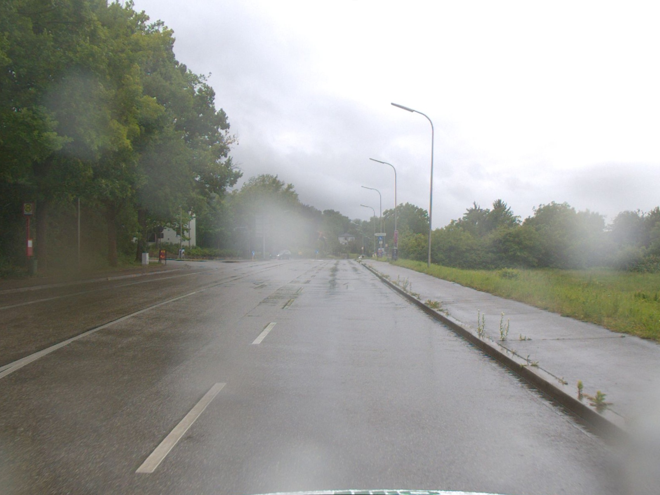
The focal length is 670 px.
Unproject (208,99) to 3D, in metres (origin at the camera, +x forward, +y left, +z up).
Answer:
(54.94, 9.98, 11.59)

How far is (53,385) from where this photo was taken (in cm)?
730

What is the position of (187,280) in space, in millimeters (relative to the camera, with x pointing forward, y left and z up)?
(29193, 6163, -1359)

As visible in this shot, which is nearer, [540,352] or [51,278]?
[540,352]

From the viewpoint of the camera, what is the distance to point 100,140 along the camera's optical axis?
885 inches

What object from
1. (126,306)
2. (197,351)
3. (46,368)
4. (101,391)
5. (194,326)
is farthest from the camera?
(126,306)

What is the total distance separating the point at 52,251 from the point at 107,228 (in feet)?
34.9

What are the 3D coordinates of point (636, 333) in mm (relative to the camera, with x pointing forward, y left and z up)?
(10245, -4781, -1273)

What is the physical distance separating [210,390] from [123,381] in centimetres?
115

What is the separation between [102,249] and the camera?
152ft

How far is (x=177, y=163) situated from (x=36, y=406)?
35.6 meters

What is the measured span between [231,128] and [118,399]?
50226 millimetres

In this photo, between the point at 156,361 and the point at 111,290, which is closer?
the point at 156,361

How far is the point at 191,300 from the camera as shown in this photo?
18.6m

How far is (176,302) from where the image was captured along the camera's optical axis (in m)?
17.7

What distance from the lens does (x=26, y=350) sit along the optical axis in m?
9.65

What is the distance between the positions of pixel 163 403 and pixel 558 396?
159 inches

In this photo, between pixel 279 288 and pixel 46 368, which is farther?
pixel 279 288

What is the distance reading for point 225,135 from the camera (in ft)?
184

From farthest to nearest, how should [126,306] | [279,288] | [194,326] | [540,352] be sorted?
[279,288], [126,306], [194,326], [540,352]

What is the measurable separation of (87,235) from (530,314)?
3838 centimetres

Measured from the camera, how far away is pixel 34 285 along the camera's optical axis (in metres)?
25.7

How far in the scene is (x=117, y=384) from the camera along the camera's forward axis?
7.22 meters
